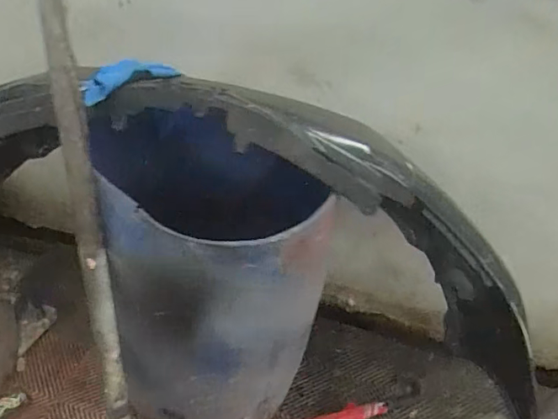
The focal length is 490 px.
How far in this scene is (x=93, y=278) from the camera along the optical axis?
0.95 meters

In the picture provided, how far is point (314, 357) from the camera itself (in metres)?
1.68

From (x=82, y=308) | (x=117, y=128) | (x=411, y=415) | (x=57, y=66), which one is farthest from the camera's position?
(x=82, y=308)

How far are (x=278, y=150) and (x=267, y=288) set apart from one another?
0.875ft

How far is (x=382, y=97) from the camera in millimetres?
1379

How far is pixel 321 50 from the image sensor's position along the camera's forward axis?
4.301 ft

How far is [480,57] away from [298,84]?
1.516 ft

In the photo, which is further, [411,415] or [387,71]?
[411,415]

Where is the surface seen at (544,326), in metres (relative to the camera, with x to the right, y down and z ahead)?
(0.921, 0.410, 1.735)

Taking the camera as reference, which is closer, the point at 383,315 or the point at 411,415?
the point at 411,415

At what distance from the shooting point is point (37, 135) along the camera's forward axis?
59.19 inches

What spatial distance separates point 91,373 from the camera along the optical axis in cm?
151.1

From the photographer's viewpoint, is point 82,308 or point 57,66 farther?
point 82,308

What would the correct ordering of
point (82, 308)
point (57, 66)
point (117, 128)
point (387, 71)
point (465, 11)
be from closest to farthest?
point (57, 66)
point (117, 128)
point (465, 11)
point (387, 71)
point (82, 308)

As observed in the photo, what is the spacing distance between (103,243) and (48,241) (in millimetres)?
1248

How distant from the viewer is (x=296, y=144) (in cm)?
95.7

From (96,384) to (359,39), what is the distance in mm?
1267

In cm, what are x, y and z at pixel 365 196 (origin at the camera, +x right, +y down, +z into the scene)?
(16.6, -2.4, 96.2)

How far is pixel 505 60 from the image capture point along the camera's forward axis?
1274 mm

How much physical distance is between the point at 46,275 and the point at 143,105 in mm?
1146

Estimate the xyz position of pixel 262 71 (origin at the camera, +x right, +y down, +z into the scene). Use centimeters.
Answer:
(-4.9, -38.8, 141.1)

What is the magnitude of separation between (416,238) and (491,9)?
0.59 m

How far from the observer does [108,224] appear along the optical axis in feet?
2.99
